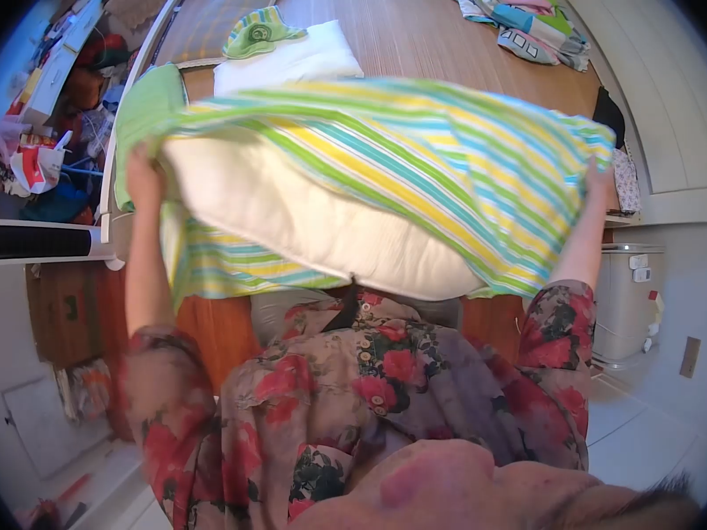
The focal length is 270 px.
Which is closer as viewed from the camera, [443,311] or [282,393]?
[282,393]

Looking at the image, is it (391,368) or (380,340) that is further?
(380,340)

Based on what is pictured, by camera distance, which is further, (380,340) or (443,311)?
(443,311)

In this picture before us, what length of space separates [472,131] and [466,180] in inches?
3.89

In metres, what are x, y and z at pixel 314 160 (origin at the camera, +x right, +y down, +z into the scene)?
(-0.052, -0.142, 0.348)

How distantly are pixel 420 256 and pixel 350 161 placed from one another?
0.193 m

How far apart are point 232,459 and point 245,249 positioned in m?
0.413

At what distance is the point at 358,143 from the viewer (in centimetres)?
32.5

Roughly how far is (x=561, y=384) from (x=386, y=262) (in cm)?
29.5

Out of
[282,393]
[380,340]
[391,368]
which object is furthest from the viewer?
[380,340]

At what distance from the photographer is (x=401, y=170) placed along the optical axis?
1.101 feet

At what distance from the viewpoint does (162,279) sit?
1.075ft

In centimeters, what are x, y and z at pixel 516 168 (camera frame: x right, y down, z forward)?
(28.2, -17.0, 39.0)

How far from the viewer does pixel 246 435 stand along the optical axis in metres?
0.190

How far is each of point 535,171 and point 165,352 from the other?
0.618 meters

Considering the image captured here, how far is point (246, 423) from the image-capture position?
20.2cm

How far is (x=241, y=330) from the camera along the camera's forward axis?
42.73 inches

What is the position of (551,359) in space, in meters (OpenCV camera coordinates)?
(0.217, 0.101, 0.226)

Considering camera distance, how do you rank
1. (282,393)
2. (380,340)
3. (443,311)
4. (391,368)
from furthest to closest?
(443,311) → (380,340) → (391,368) → (282,393)

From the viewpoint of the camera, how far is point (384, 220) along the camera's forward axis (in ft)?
1.319

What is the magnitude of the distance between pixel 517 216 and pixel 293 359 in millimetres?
433

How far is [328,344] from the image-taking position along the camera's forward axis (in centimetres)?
32.5

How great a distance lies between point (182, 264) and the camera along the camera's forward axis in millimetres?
503
